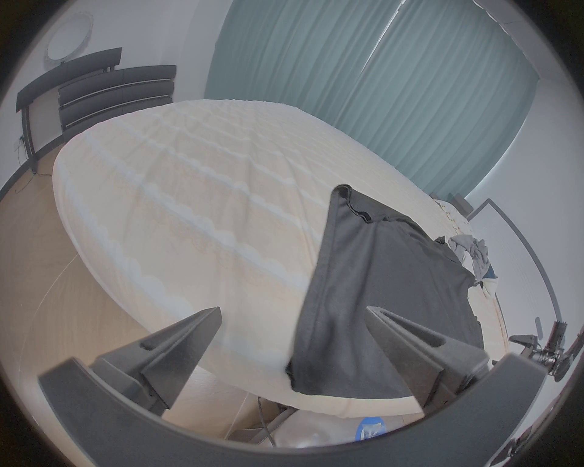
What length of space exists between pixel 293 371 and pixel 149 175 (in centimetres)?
26.1

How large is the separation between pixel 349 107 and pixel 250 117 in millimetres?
1284

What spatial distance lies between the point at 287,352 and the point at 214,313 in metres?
0.070

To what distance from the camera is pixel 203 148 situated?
0.745ft

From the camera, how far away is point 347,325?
13.9 centimetres

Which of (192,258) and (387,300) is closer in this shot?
(192,258)

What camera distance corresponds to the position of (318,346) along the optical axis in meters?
0.114

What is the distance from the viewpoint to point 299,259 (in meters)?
0.170

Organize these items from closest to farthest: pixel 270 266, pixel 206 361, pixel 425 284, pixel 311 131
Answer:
pixel 206 361 → pixel 270 266 → pixel 425 284 → pixel 311 131

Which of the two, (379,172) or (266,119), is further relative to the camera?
(379,172)

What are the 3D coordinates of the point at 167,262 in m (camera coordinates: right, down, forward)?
(-0.106, 0.025, 0.114)

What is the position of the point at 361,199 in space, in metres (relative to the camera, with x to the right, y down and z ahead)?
(0.146, -0.069, 0.306)

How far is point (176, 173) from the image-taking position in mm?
172

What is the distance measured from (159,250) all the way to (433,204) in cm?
157.9

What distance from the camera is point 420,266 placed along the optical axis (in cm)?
26.0

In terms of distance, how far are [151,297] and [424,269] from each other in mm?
420

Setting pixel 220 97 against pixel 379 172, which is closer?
pixel 379 172

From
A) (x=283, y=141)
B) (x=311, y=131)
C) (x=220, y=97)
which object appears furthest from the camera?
(x=220, y=97)

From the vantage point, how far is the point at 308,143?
0.453 meters

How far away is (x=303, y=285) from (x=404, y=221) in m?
0.360

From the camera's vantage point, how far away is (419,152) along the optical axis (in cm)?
116.7

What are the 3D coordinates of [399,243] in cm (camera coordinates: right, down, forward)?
(21.3, 2.1, 27.2)

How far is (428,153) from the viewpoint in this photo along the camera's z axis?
1131 millimetres
